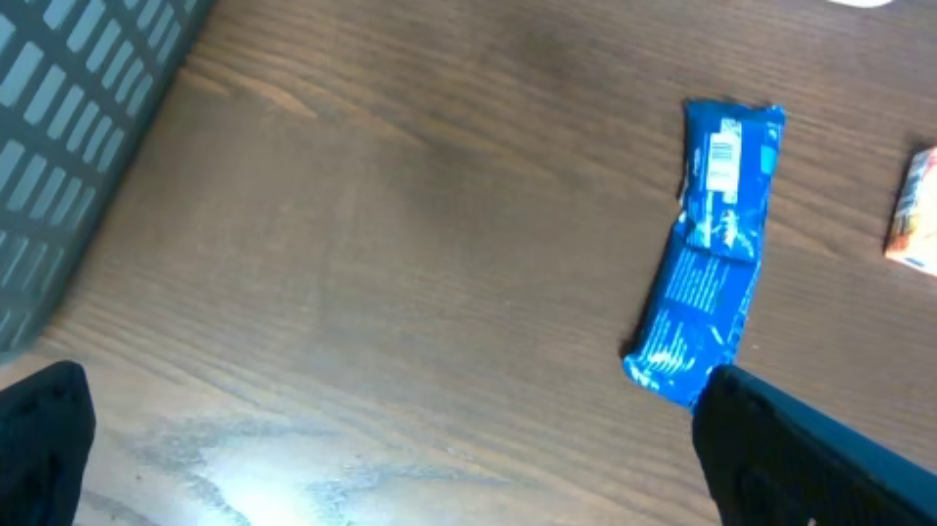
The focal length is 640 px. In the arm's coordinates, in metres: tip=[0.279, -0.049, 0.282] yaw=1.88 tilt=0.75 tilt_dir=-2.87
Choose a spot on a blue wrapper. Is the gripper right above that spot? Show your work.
Blue wrapper: at (713, 255)
Where the gripper would land: (369, 373)
Offset right in the image ≈ 0.203 m
Offset up in the image ≈ 0.067 m
Image right, in the arm's axes = (cos(yaw), sin(yaw)) = (cos(1.88), sin(1.88)) = (-0.304, 0.953)
Image up, in the arm's axes = (-sin(yaw), cos(yaw)) = (-0.953, -0.304)
Move = offset right · image right + offset up · image up = 0.203 · (-0.304, 0.953) + 0.067 · (-0.953, -0.304) = (-0.126, 0.173) m
New position = tip + move = (0.279, -0.049) + (-0.126, 0.173) = (0.153, 0.124) m
Length of the move = √((-0.126)² + 0.173²) = 0.214 m
Lined up (within 0.02 m)? 0.214 ≥ 0.02, so no
